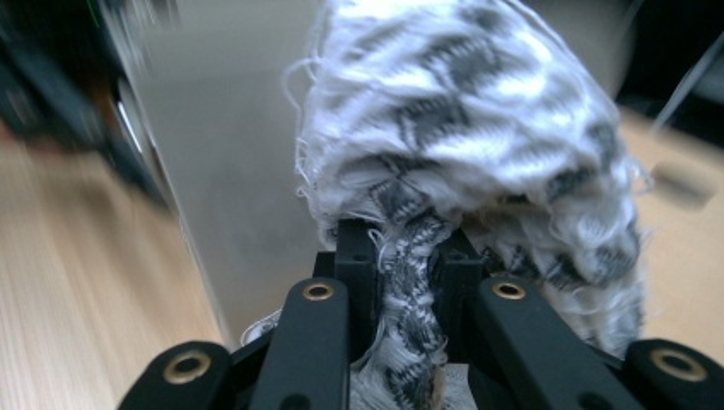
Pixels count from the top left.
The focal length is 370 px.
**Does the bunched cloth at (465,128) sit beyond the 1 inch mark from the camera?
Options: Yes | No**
Yes

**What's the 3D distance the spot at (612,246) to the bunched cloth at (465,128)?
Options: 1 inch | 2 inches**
2 inches

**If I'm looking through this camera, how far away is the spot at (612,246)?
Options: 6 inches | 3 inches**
3 inches

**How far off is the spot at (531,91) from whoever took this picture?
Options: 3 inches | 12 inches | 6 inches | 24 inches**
3 inches

